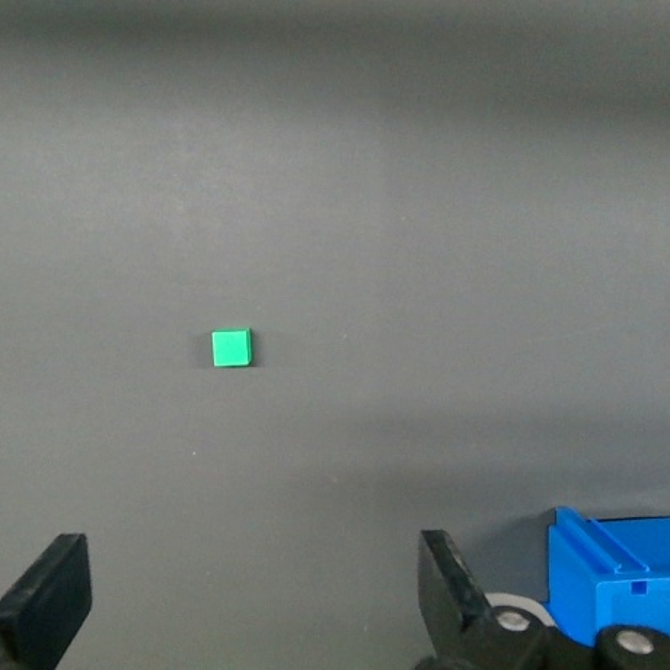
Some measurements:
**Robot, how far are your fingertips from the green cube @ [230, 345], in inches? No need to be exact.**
17in

